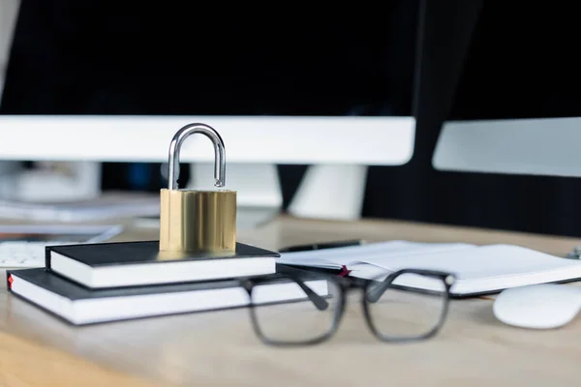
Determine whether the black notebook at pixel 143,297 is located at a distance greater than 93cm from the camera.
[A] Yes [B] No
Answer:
[B]
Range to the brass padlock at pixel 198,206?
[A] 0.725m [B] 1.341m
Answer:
[A]
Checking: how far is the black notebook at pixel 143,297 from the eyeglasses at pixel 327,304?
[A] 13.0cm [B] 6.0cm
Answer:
[A]
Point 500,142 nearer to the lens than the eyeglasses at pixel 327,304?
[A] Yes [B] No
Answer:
[B]
